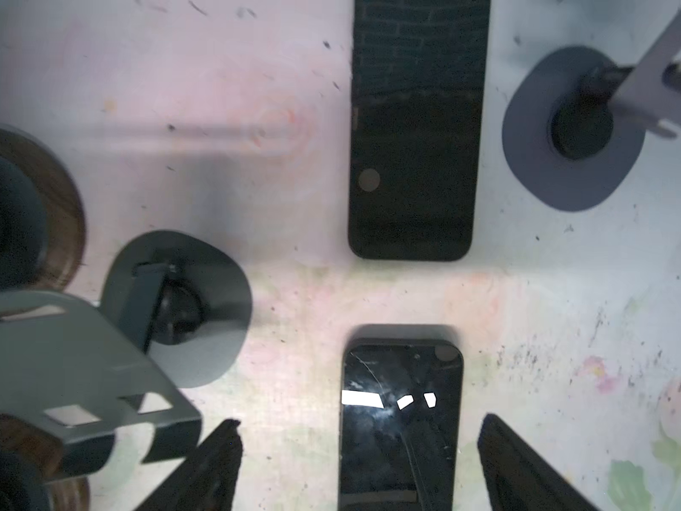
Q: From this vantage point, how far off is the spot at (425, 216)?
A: approx. 162 millimetres
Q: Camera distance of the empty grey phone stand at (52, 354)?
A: approx. 85 millimetres
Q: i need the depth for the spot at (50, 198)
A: approx. 159 millimetres
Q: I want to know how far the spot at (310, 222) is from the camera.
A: approx. 168 millimetres
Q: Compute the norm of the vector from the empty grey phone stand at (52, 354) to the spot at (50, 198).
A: approx. 114 millimetres
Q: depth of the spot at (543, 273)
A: approx. 170 millimetres
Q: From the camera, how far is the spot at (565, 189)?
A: approx. 166 millimetres
